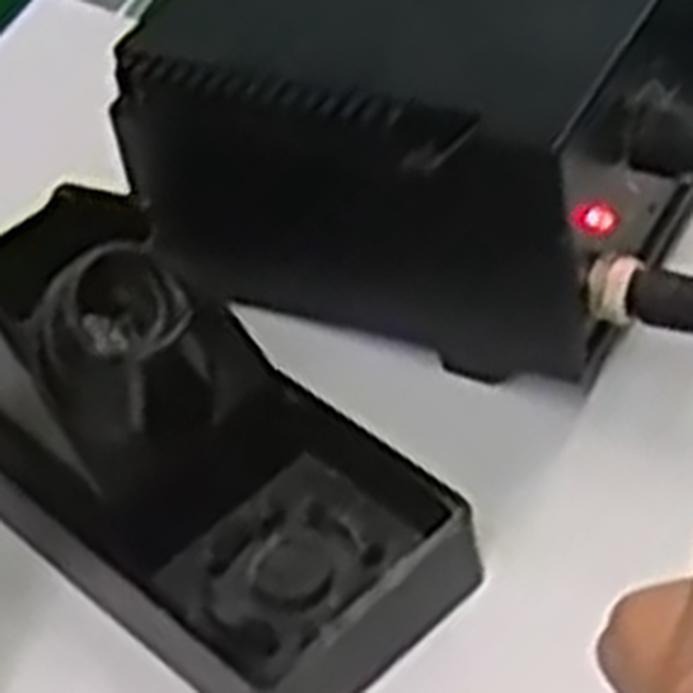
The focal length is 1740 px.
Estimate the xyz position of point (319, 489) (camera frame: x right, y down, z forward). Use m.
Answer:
(-0.007, 0.036, 0.454)

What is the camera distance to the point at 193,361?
0.433 m

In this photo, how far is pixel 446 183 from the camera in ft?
1.461

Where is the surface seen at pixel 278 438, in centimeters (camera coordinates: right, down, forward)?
(-1.7, 2.3, 45.2)

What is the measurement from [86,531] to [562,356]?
0.130 metres

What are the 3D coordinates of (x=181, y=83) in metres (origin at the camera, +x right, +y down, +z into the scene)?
(-0.045, -0.072, 0.473)

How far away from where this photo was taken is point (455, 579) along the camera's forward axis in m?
0.424

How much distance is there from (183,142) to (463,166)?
87 millimetres

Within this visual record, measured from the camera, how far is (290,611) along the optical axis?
1.407 ft

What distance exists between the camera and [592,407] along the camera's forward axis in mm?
471

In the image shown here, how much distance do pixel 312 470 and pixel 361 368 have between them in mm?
42

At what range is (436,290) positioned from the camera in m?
0.469

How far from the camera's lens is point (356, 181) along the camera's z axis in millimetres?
460

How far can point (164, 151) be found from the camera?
486mm

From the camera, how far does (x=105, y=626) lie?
43.3 centimetres

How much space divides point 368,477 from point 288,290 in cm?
6.7
